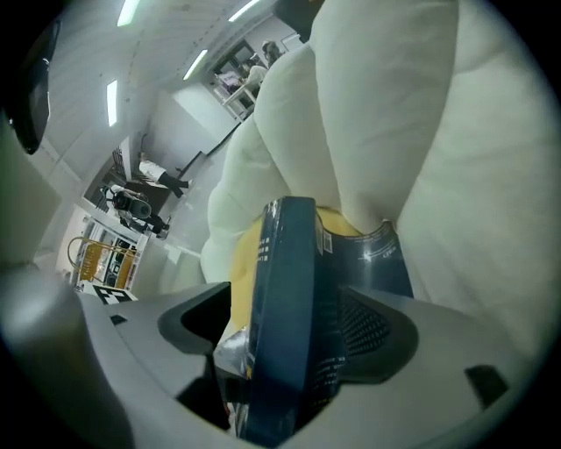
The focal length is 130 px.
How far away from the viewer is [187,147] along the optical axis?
13.367 feet

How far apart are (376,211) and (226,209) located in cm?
37.3

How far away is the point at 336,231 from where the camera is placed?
247 mm

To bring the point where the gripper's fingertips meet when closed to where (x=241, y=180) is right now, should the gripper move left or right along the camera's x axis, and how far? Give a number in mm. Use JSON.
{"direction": "left", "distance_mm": 106}

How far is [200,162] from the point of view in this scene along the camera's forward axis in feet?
14.39

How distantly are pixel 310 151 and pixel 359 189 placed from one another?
12.3 centimetres

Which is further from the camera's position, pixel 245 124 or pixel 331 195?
pixel 245 124

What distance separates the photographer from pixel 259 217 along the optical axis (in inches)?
15.31

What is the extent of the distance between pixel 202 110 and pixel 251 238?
5.41 metres

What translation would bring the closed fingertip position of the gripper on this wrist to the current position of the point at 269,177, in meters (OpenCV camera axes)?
(-0.024, -0.171, 0.230)

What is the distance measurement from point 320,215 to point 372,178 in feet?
0.53

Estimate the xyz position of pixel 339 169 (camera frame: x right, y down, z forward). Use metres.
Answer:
(0.082, -0.075, 0.171)

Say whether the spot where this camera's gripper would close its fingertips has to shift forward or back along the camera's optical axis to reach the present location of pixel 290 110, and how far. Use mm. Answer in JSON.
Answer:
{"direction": "forward", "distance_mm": 94}

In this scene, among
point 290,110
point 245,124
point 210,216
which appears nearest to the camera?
point 290,110

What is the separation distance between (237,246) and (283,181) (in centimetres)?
22.5

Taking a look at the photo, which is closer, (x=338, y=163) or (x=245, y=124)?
(x=338, y=163)

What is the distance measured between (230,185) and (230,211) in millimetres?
78

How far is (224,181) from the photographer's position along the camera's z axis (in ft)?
1.23

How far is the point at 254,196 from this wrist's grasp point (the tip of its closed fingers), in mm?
295

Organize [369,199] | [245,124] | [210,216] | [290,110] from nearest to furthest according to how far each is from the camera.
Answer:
[369,199]
[290,110]
[245,124]
[210,216]

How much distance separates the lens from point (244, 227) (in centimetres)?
38.7

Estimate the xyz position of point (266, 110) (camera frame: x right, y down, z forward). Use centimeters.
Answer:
(-3.5, -24.9, 24.4)

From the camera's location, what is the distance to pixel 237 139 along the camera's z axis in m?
0.34

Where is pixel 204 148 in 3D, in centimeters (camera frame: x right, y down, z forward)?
(-289.7, -278.8, 421.6)

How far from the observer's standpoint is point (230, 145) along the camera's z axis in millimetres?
357

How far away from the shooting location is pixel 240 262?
33.8 cm

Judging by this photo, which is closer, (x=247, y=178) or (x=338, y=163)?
(x=338, y=163)
